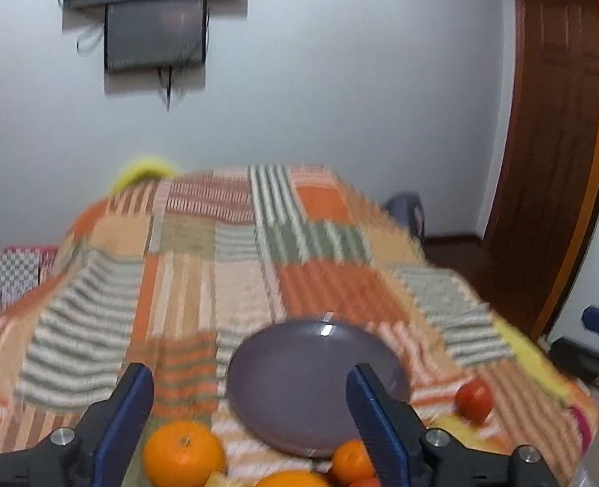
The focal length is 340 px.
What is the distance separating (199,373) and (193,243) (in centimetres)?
28.3

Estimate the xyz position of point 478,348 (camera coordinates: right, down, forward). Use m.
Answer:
(0.263, 0.140, 0.427)

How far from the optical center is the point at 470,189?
2.072 metres

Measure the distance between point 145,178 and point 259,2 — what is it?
0.908 metres

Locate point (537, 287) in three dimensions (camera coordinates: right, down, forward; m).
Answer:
(1.501, 0.218, 1.744)

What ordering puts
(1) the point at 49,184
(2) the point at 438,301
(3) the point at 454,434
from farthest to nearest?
1. (1) the point at 49,184
2. (2) the point at 438,301
3. (3) the point at 454,434

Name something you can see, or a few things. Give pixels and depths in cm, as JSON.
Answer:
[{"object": "small orange", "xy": [351, 461], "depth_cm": 22.1}, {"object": "purple plate", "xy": [305, 383], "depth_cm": 33.8}, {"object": "patchwork bedspread", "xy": [194, 267], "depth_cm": 51.8}]

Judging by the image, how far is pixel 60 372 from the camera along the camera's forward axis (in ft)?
0.961

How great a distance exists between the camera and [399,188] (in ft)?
6.057

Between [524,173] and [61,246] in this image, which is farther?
[524,173]

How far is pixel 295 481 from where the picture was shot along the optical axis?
19.9 cm

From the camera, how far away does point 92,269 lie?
0.430 m

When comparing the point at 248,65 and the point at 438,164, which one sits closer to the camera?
the point at 248,65

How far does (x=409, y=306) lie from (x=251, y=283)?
9.45 inches

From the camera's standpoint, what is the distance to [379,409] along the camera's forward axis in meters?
0.088

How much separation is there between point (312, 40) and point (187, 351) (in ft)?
4.675

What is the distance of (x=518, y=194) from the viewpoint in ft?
6.144

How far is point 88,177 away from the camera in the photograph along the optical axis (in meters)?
1.229
